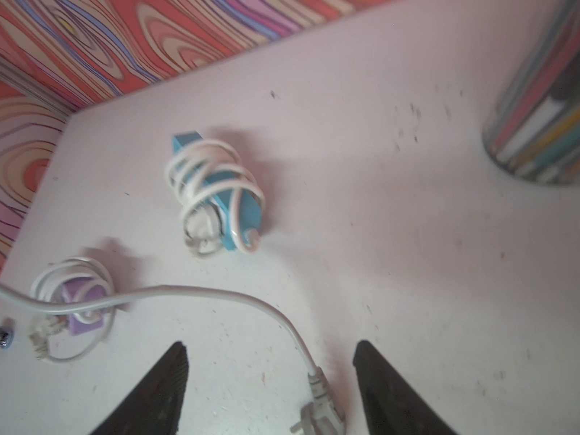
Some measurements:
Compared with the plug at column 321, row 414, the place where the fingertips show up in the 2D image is higher.
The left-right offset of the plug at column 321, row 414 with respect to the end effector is 4.1 cm right.
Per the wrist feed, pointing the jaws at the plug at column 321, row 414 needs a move down.
